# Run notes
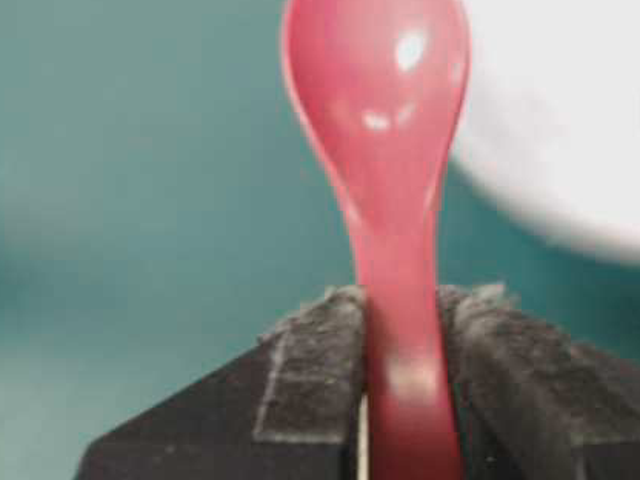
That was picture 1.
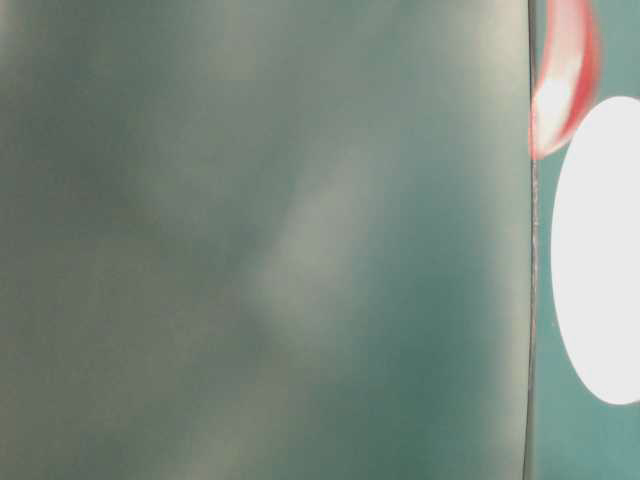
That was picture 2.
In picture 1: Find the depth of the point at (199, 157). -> 0.353 m
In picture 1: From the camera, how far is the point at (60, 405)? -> 0.310 m
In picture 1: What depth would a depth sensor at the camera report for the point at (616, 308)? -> 0.307 m
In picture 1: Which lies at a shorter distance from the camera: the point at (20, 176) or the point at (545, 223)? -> the point at (545, 223)
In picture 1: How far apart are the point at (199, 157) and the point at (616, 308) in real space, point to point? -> 0.150 m
